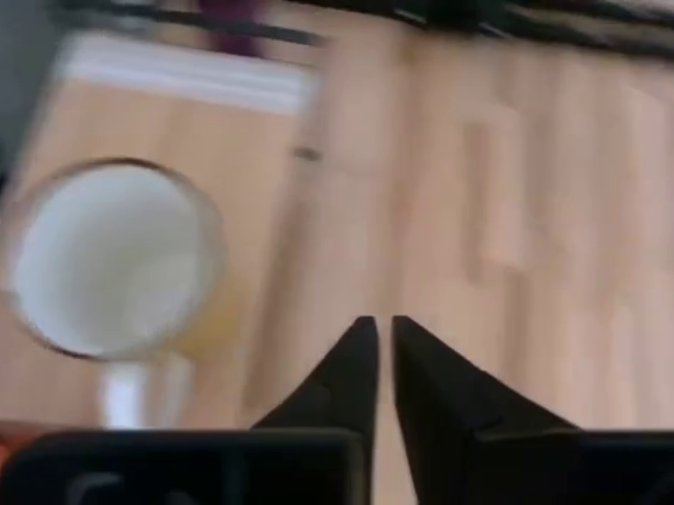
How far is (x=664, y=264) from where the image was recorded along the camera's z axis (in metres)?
0.495

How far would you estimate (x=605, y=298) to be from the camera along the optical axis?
48.1cm

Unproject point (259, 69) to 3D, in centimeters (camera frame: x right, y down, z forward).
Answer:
(-6.4, -15.0, 37.2)

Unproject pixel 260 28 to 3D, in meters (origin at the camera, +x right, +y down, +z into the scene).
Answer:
(-0.095, -0.277, 0.562)

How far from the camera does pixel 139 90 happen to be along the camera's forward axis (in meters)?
0.357

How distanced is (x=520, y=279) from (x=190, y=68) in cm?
38.0

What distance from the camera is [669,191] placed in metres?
0.521

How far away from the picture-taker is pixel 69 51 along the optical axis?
1.193 feet

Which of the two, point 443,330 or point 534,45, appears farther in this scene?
point 534,45

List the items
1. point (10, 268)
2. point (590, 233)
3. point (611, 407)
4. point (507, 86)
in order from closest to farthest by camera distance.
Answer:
point (10, 268) < point (611, 407) < point (590, 233) < point (507, 86)

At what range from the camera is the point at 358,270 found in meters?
0.479

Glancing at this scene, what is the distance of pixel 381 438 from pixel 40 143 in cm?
38.1

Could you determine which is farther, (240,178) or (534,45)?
(534,45)

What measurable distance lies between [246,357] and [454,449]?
0.843 feet

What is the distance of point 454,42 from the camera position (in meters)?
0.571

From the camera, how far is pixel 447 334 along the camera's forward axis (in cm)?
46.3

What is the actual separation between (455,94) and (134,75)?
36.2 centimetres

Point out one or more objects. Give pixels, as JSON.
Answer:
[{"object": "mug", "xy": [111, 274]}]
